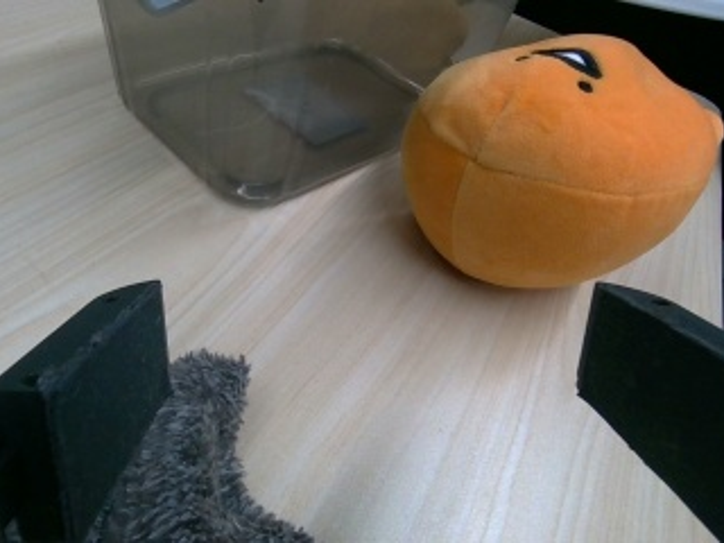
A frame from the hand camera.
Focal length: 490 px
Operator: Which one is more in the foreground, the plush seen at [564, 159] or the grey fuzzy cloth seen at [191, 476]?
Robot: the grey fuzzy cloth
Operator: What distance separates the container seen at [281, 91] from the camera?
Robot: 194 mm
Operator: What's the distance to the spot at pixel [111, 338] from the camera position?
Robot: 71 mm
